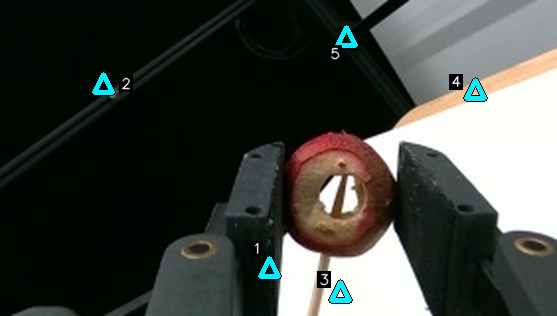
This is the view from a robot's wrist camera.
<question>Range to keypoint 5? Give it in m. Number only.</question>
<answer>1.485</answer>
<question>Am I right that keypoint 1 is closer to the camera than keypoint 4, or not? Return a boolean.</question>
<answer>True</answer>
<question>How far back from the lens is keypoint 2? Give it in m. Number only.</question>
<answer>1.230</answer>
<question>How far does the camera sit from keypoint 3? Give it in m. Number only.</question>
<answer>0.328</answer>
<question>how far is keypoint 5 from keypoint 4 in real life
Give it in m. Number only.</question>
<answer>1.043</answer>
